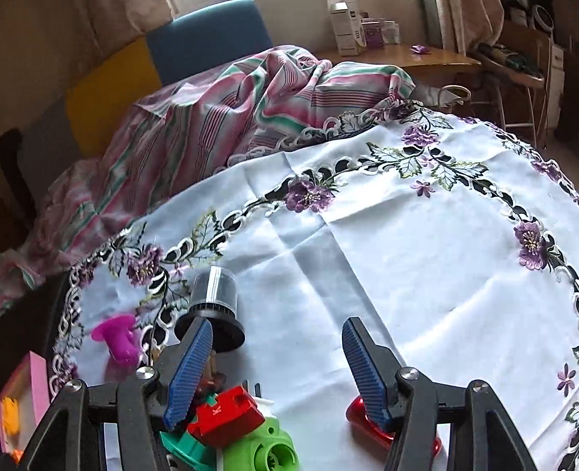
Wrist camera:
[request] camera to the surface at 347,129 distance pls
(Unit: mm) A rough figure will do.
[reply] 393
[request] I need to know which is nearer the camera, the surface at 434,219 or the surface at 210,232.
[reply] surface at 434,219
[request] From the camera, how far is the surface at 352,386 in mm? A rough figure will do.
[reply] 165
[request] How far from the camera would you say the surface at 440,176 is in mm? A rough figure will do.
[reply] 287
